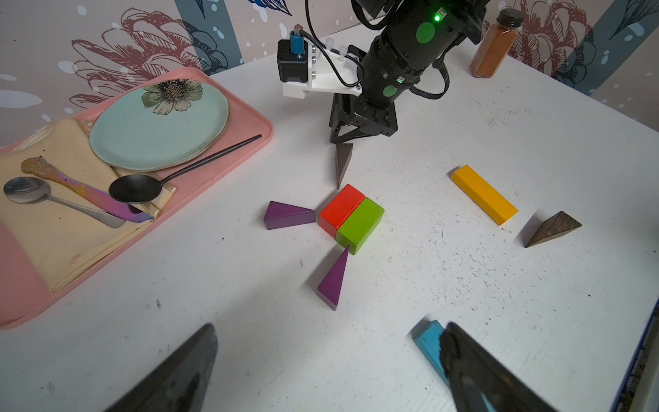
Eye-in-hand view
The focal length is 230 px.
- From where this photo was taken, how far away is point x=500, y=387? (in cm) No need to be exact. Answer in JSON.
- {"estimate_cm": 6}
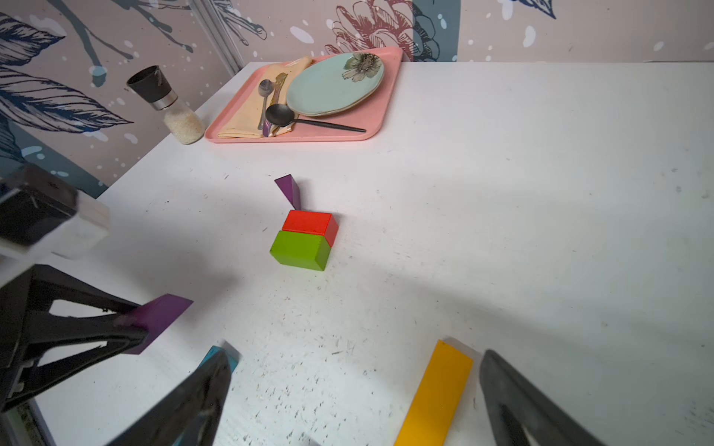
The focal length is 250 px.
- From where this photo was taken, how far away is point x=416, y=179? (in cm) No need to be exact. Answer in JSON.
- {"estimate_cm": 33}
